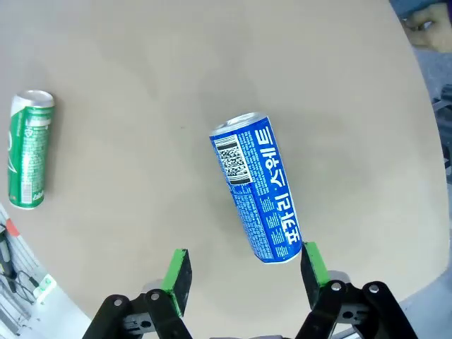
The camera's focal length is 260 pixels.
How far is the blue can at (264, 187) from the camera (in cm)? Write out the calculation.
Real span ≈ 4.6 cm
Opposite edges: (233, 198), (287, 180)
Span in pixels = √((287 − 233)² + (198 − 180)²) = 57 px
Depth = focal length × real span ÷ span in pixels = 260 × 4.6 ÷ 57 = 21.0 cm
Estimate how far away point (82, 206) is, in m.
0.265
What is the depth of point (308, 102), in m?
0.213
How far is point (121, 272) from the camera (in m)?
0.293
